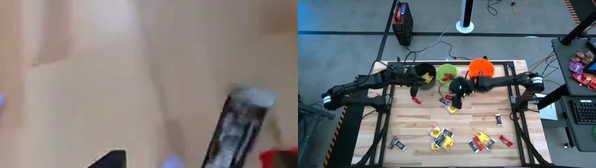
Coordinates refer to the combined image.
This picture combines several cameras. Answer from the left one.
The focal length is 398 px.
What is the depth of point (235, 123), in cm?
26.4
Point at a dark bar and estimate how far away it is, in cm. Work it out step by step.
Pixel: (231, 135)
Edges: (214, 131), (254, 147)
Apparent span = √((254 - 214)² + (147 - 131)²) = 43 px
True span ≈ 2.8 cm
Depth = focal length × true span / apparent span = 398 × 2.8 / 43 = 25.9 cm
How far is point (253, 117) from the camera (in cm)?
26.7
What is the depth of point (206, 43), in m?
0.30
